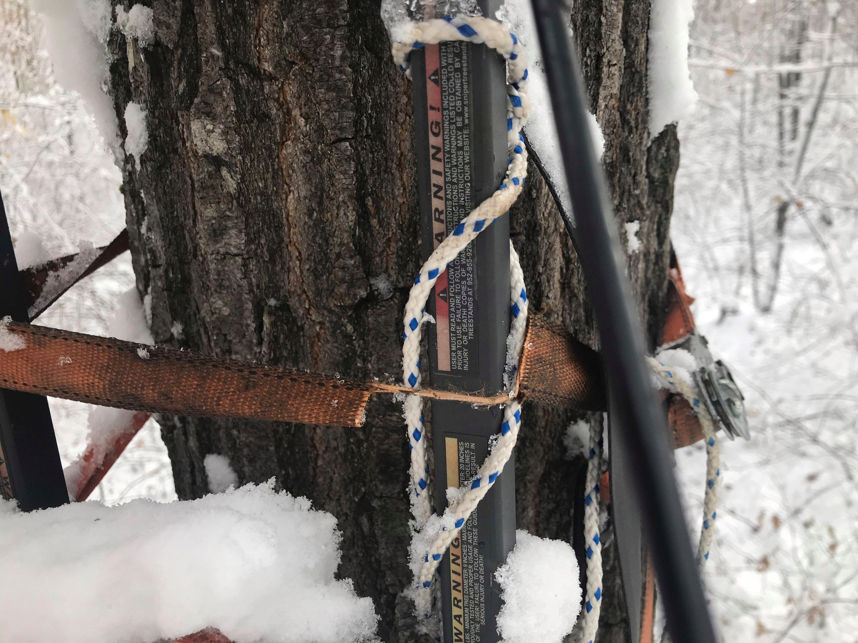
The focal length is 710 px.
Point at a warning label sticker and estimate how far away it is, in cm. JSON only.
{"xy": [451, 201], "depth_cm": 29.3}
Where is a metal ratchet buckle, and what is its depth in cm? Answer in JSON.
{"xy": [717, 388], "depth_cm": 40.1}
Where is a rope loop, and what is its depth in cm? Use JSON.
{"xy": [439, 264], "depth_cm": 29.5}
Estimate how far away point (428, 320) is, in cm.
31.4
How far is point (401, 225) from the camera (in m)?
0.359
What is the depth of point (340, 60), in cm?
34.0
